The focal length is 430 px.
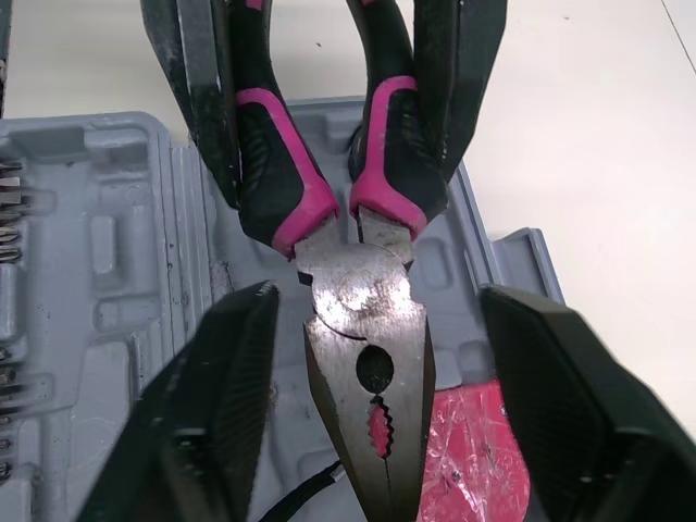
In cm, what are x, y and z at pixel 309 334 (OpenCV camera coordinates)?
(-0.7, 1.4, 8.5)

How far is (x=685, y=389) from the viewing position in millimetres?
201

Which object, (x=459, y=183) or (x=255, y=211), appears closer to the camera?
(x=255, y=211)

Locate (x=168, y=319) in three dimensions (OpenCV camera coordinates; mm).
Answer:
(-65, 20, 154)

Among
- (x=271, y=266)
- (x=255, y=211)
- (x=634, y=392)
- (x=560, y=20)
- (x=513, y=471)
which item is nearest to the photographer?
(x=634, y=392)

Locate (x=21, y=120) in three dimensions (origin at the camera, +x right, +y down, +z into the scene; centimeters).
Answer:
(-13.0, -5.8, 16.9)

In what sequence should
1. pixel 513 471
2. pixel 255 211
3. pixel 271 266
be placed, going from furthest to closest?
pixel 271 266 → pixel 513 471 → pixel 255 211

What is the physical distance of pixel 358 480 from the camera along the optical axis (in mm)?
78

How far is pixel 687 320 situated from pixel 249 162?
234mm

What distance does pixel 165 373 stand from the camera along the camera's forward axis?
0.235ft

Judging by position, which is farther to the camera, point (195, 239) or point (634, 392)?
point (195, 239)

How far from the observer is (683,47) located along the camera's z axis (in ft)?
0.904

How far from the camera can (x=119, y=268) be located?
170 mm

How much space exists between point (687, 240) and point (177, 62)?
10.40 inches

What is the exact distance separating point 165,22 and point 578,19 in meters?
0.290

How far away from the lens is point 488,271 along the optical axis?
0.179 m

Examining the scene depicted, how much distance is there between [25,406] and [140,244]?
7.1 cm

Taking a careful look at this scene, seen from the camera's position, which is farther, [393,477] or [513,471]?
[513,471]

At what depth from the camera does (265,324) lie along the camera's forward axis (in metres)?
0.095

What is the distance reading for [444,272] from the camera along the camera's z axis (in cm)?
19.1

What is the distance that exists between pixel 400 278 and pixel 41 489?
0.144 metres

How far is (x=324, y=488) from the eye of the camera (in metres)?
0.160

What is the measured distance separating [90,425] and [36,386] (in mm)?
33
